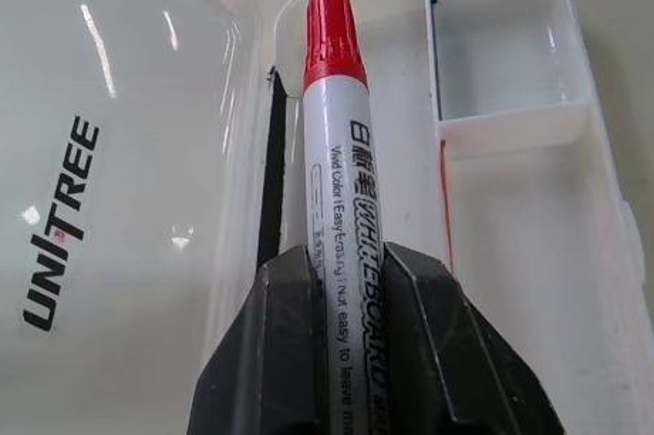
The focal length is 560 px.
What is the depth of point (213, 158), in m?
0.161
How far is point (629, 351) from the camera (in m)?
0.122
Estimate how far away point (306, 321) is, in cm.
7.2
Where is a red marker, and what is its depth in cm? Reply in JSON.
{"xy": [336, 80], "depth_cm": 10.5}
